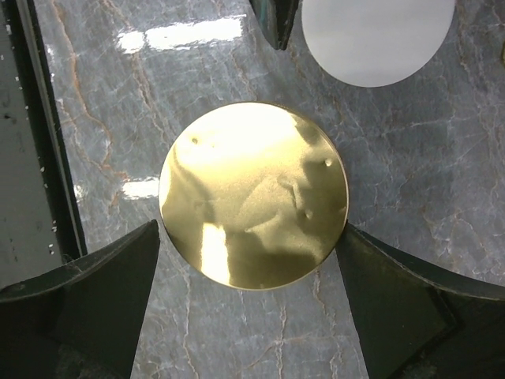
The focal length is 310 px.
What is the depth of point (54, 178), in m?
0.217
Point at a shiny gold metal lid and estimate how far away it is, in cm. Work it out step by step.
Position in the image: (255, 197)
Opposite edges: (159, 195), (347, 195)
Span in pixels = 347 - 159 = 188 px
Actual span ≈ 7.8 cm
Depth = focal length · actual span / span in pixels = 310 · 7.8 / 188 = 12.9 cm
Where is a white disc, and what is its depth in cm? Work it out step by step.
Position in the image: (368, 43)
Opposite edges: (307, 43), (441, 43)
Span in pixels = 441 - 307 = 134 px
Actual span ≈ 7.4 cm
Depth = focal length · actual span / span in pixels = 310 · 7.4 / 134 = 17.1 cm
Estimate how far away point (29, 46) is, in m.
0.196
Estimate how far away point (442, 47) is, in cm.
17.0
